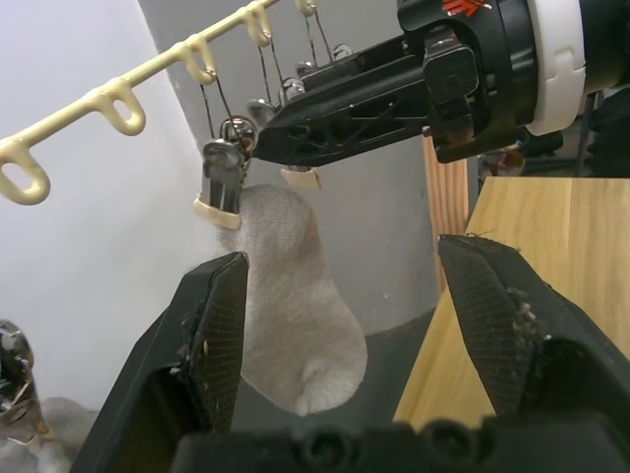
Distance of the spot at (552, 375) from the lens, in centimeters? 6.3
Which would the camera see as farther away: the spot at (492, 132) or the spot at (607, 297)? spot at (607, 297)
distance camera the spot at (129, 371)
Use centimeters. 6.3
